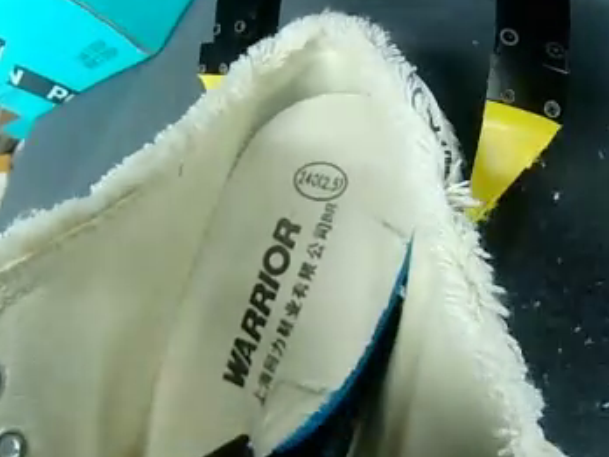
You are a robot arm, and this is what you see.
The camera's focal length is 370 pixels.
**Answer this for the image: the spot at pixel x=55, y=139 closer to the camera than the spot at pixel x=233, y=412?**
no

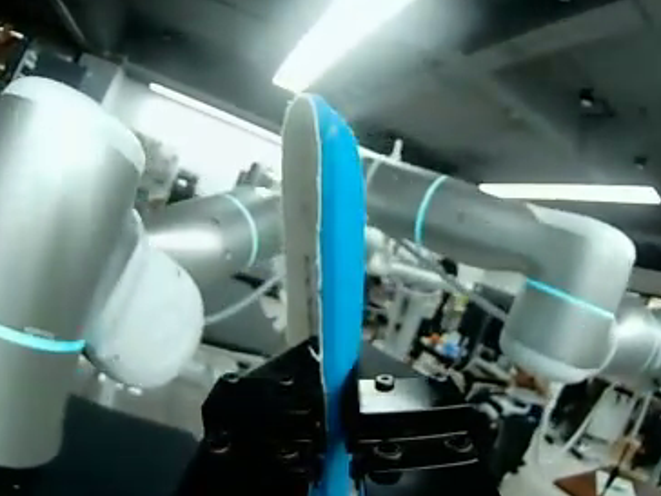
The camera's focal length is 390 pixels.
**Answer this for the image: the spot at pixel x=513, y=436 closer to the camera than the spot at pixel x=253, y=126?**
yes

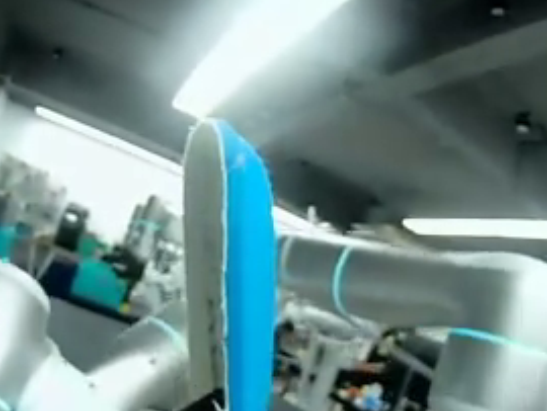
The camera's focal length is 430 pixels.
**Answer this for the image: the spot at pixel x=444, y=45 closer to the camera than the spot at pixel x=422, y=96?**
yes

